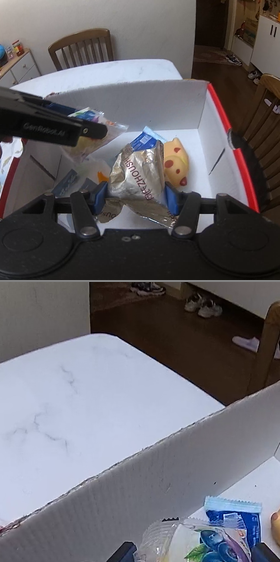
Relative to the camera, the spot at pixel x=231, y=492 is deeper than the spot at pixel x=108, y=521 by 9.5 centimetres.
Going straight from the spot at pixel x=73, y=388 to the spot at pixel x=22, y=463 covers 12.4 centimetres.
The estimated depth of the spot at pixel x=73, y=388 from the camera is 39.7 centimetres.
